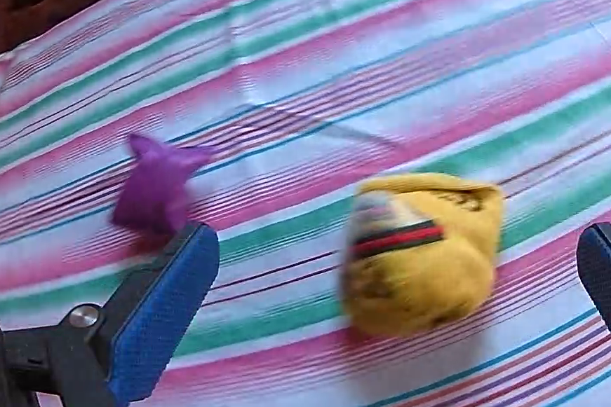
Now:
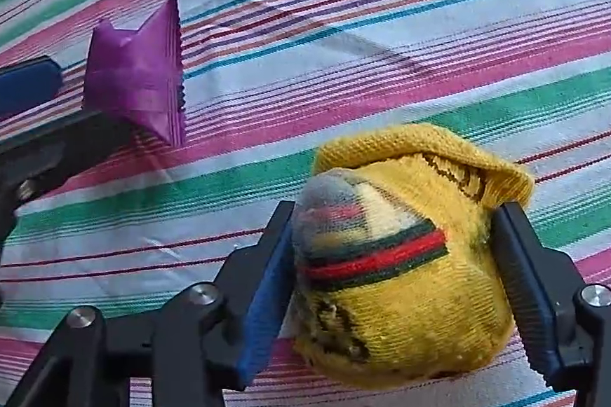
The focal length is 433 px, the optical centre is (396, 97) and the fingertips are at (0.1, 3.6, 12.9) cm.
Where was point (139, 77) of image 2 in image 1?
[186, 169]
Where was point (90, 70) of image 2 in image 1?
[141, 166]
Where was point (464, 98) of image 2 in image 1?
[425, 160]
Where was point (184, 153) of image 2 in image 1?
[231, 219]
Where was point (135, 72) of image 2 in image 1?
[182, 166]
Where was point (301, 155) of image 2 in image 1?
[315, 212]
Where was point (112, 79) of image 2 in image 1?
[165, 172]
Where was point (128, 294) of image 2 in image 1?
[193, 325]
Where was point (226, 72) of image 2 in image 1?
[254, 160]
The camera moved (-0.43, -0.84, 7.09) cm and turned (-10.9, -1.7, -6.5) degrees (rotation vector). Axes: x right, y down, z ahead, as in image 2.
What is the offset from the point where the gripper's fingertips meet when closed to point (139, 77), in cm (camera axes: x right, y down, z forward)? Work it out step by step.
Same point in image 1: (186, 169)
Lens distortion: too large to triangulate
Depth by eye: about 13.6 cm
Right of the camera: about -9.3 cm
Down from the camera: about -0.7 cm
From the fingertips = (right, down, depth) - fingertips = (-9.3, -0.7, 13.6) - (0.1, 3.6, 12.9) = (-9.4, -4.3, 0.7) cm
Between the fingers? no
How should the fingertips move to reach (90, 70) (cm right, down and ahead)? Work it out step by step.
Same point in image 1: (141, 166)
Lens distortion: too large to triangulate
Depth by eye: about 13.6 cm
Right of the camera: about -11.8 cm
Down from the camera: about -1.1 cm
From the fingertips = (right, down, depth) - fingertips = (-11.8, -1.1, 13.6) - (0.1, 3.6, 12.9) = (-11.9, -4.7, 0.7) cm
Between the fingers? no
